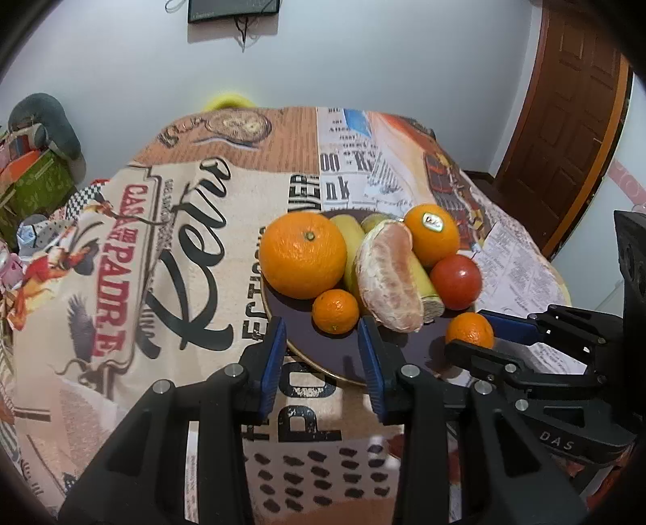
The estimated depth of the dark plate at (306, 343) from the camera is 16.6 centimetres.
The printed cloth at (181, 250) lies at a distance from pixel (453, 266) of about 25.0 centimetres.
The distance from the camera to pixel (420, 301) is 16.8 centimetres.
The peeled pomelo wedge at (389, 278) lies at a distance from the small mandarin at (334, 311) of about 4.3 centimetres.
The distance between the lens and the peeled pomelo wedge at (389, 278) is 15.8 centimetres.
